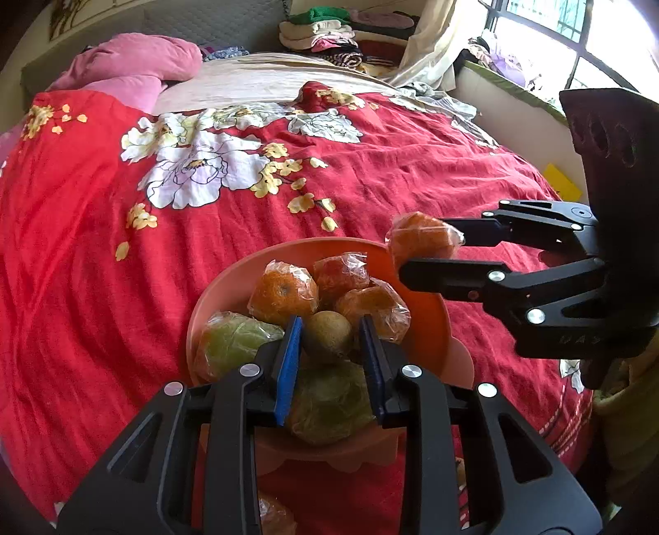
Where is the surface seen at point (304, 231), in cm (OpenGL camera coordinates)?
(-2.0, 2.6, -20.0)

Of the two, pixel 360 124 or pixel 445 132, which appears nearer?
pixel 360 124

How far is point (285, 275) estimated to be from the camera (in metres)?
0.14

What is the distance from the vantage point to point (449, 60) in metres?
1.16

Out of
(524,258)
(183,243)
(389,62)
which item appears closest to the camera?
(183,243)

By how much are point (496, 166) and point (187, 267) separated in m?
0.42

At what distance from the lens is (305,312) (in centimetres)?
13.5

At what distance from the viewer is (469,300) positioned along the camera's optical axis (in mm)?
101

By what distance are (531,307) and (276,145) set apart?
28.4 centimetres

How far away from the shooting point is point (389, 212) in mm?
220

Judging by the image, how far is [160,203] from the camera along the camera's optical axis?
189 millimetres

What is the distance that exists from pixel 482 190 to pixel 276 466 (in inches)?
12.55

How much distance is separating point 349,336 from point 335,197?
0.14 m

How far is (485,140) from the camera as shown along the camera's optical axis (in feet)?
1.35

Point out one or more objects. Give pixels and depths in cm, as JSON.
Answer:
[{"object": "pink bowl", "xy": [231, 283], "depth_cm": 14.7}]

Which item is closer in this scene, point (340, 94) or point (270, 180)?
point (270, 180)

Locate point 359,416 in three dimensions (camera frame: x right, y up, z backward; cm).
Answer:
(1.4, -7.1, -10.1)

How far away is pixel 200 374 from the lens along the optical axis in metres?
0.11
